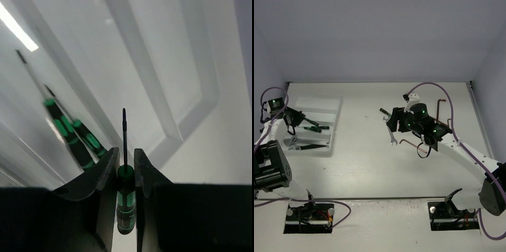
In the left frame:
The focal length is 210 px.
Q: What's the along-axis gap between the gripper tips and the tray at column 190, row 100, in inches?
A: 6.8
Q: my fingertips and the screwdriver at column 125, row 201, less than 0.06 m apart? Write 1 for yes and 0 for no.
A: 1
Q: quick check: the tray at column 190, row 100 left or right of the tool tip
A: right
